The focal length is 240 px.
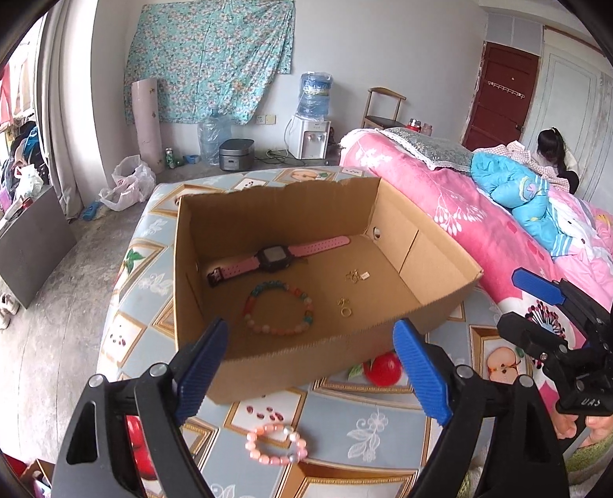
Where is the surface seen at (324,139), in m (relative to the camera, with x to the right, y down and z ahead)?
(0.148, -0.922, 1.889)

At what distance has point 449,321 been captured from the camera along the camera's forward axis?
0.969 ft

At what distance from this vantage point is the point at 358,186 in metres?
0.357

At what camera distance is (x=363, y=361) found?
0.781 feet

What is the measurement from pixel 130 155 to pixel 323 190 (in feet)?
6.233

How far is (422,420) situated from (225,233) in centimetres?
34.4

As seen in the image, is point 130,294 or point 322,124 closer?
point 130,294

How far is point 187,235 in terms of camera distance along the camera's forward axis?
26.4 centimetres

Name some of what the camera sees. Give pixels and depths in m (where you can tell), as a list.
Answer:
- pink-strap watch (275, 257): 0.340 m
- pink bead bracelet (277, 445)
- pink quilted bed (485, 216): 0.508 m
- open cardboard box (434, 270): 0.295 m
- multicoloured bead bracelet (279, 308)

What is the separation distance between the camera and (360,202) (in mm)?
378

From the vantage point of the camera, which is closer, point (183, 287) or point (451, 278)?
point (183, 287)

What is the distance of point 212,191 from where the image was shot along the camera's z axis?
50.4cm

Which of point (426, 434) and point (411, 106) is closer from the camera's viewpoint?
point (426, 434)

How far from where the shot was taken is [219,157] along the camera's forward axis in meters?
1.579

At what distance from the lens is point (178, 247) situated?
7.93 inches

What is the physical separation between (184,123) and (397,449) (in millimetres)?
2173

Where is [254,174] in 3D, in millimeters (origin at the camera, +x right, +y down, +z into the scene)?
(-131, -191, 584)

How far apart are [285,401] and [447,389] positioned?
0.196 m
